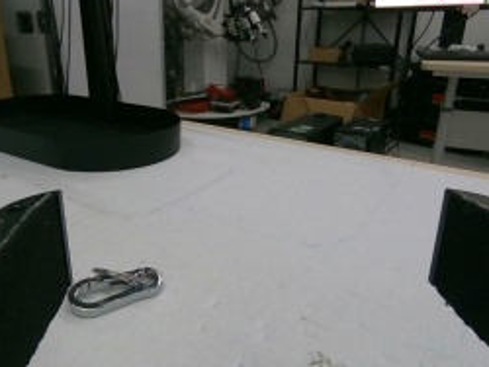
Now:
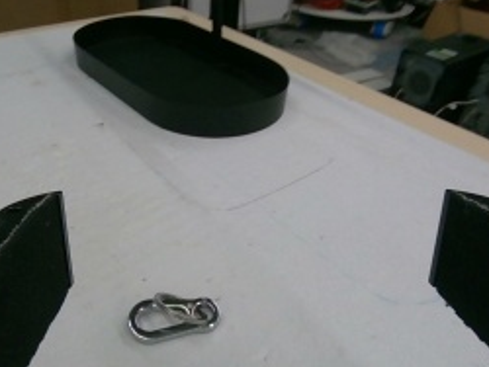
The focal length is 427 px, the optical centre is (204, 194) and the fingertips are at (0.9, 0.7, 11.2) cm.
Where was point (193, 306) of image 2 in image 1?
[133, 277]
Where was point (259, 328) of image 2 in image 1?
[202, 284]
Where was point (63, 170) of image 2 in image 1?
out of view
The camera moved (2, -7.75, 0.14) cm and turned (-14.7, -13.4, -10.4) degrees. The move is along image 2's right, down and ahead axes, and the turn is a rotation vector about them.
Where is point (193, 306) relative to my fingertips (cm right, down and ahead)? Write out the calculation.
In image 1: (133, 277)
Lens distortion: small
With the camera's turn undone = (133, 277) rotated by (14.7, 13.4, 10.4) degrees = (230, 161)
Parallax in y = 161 - 306 = -145 px
Pixels from centre = 161 - 194 = -33 px
Depth = (focal length * move down - pixels from centre * move ahead) / parallax = (427 * (-7.75) - (-33) * 0.14) / (-145) = (-3309.25 - (-4.62)) / (-145) = -3304.63 / (-145) = 22.8 cm
Right of the camera = (x - centre x) * depth / focal length = (193 - 204) * 22.8 / 427 = -0.6 cm
Down from the camera = (y - centre y) * depth / focal length = (306 - 194) * 22.8 / 427 = 6.0 cm
Offset = (right, down, depth) - fingertips = (-0.6, 6.0, 22.8) - (0.9, 0.7, 11.2) = (-1.5, 5.3, 11.6) cm
Between the fingers? no
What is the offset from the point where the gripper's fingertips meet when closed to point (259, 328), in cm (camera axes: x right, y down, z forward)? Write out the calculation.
In image 1: (202, 284)
Lens distortion: small
With the camera's turn undone = (202, 284) rotated by (14.7, 13.4, 10.4) degrees = (296, 181)
Parallax in y = 181 - 328 = -147 px
Pixels from centre = 181 - 194 = -13 px
Depth = (focal length * move down - pixels from centre * move ahead) / parallax = (427 * (-7.75) - (-13) * 0.14) / (-147) = (-3309.25 - (-1.82)) / (-147) = -3307.43 / (-147) = 22.5 cm
Right of the camera = (x - centre x) * depth / focal length = (259 - 204) * 22.5 / 427 = 2.9 cm
Down from the camera = (y - centre y) * depth / focal length = (328 - 194) * 22.5 / 427 = 7.1 cm
Offset = (right, down, depth) - fingertips = (2.9, 7.1, 22.5) - (0.9, 0.7, 11.2) = (2.0, 6.4, 11.3) cm
Between the fingers? no
